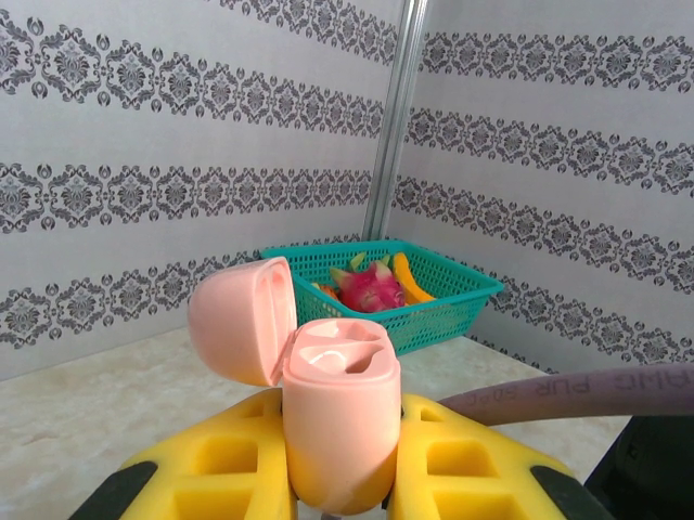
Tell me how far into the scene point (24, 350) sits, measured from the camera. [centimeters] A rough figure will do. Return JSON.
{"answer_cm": 47}
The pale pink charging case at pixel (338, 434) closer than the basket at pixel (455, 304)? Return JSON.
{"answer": true}
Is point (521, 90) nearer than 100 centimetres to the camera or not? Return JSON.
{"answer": true}
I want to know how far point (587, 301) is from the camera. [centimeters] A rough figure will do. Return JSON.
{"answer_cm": 70}
